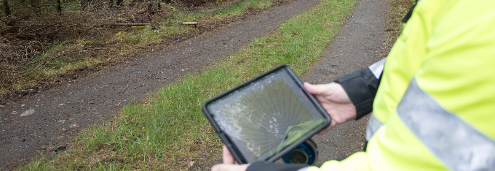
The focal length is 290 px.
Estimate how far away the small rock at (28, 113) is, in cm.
370.1
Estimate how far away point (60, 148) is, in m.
2.932
